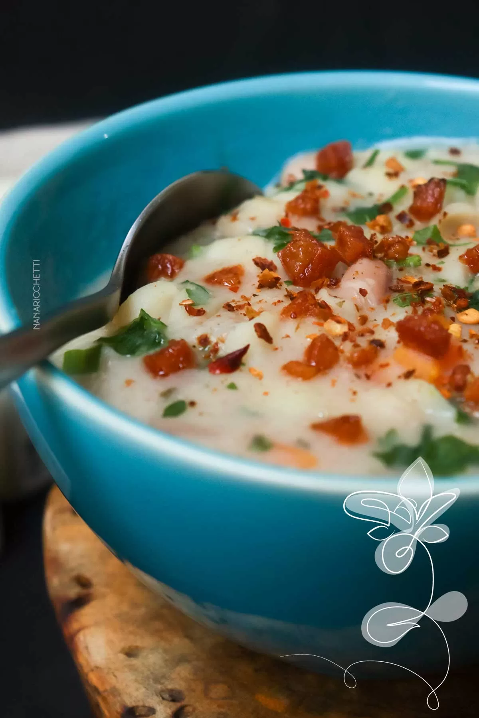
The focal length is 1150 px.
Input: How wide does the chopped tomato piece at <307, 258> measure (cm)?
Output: 1.3 cm
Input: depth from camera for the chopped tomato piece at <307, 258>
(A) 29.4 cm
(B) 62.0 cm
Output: (A) 29.4 cm
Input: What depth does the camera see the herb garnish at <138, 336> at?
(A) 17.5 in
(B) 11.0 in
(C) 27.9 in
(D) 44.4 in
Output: (B) 11.0 in
